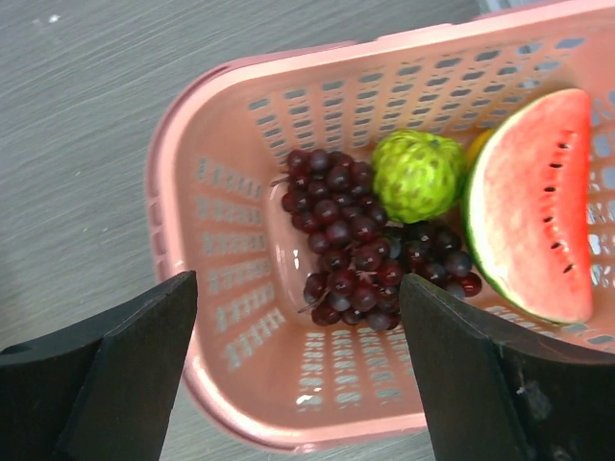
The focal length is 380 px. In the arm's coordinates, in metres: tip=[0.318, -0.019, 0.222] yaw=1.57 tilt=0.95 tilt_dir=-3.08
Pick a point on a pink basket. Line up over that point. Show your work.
Pink basket: pixel (291, 384)
Going straight down, the gripper lands at: (317, 270)
Error right in the picture ≈ -0.011 m
Error up in the picture ≈ -0.066 m
Picture right, in the arm's axes = (cos(yaw), sin(yaw)) = (cos(1.57), sin(1.57)) = (0.001, 1.000)
Picture up, in the arm's axes = (-sin(yaw), cos(yaw)) = (-1.000, 0.001)
Move = error right · picture right + error up · picture up = -0.011 · (0.001, 1.000) + (-0.066) · (-1.000, 0.001) = (0.066, -0.011) m
Goal = tip + move = (0.318, -0.019) + (0.066, -0.011) = (0.384, -0.030) m
Length of the move = √(0.066² + (-0.011)²) = 0.067 m
Already lined up (within 0.02 m)? 0.067 ≥ 0.02, so no
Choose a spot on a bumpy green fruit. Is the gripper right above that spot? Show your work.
Bumpy green fruit: pixel (419, 167)
Going straight down, the gripper lands at: (317, 270)
Error right in the picture ≈ 0.076 m
Error up in the picture ≈ 0.074 m
Picture right, in the arm's axes = (cos(yaw), sin(yaw)) = (cos(1.57), sin(1.57)) = (0.001, 1.000)
Picture up, in the arm's axes = (-sin(yaw), cos(yaw)) = (-1.000, 0.001)
Move = error right · picture right + error up · picture up = 0.076 · (0.001, 1.000) + 0.074 · (-1.000, 0.001) = (-0.074, 0.076) m
Goal = tip + move = (0.318, -0.019) + (-0.074, 0.076) = (0.244, 0.057) m
Length of the move = √((-0.074)² + 0.076²) = 0.106 m
Lined up (within 0.02 m)? 0.106 ≥ 0.02, so no
